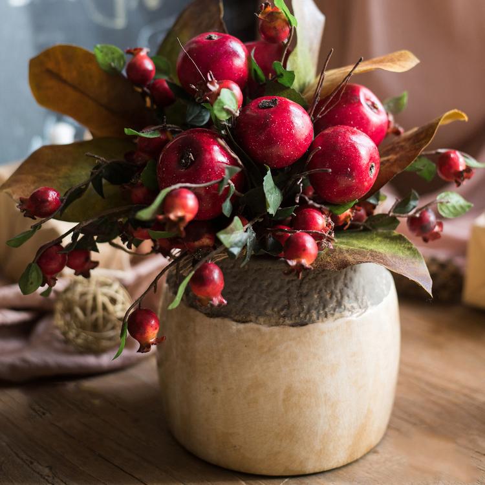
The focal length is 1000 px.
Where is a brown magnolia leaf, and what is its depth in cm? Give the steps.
Pixel: (86, 92)
Endpoints: (31, 59), (147, 124)
Span in pixels = sqrt((147 - 31)**2 + (124 - 59)**2) = 133 px
Real span ~ 9.9 cm
Distance = focal length * real span / span in pixels = 1000 * 9.9 / 133 = 74.4 cm
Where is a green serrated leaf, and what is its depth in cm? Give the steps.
Pixel: (271, 193)
Endpoints: (266, 165), (275, 213)
Span in pixels = sqrt((275 - 266)**2 + (213 - 165)**2) = 49 px
Real span ~ 3.1 cm
Distance = focal length * real span / span in pixels = 1000 * 3.1 / 49 = 63.3 cm
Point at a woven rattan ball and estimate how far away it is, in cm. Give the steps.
Pixel: (92, 313)
Endpoints: (75, 348), (108, 278)
Span in pixels = sqrt((108 - 75)**2 + (348 - 278)**2) = 77 px
Real span ~ 7.0 cm
Distance = focal length * real span / span in pixels = 1000 * 7.0 / 77 = 90.9 cm
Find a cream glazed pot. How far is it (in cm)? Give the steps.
Pixel: (282, 368)
Endpoints: (163, 401), (398, 337)
Span in pixels = sqrt((398 - 163)**2 + (401 - 337)**2) = 244 px
Real span ~ 17.4 cm
Distance = focal length * real span / span in pixels = 1000 * 17.4 / 244 = 71.3 cm
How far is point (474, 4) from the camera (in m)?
1.19
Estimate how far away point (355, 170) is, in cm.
64.9
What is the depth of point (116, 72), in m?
0.74
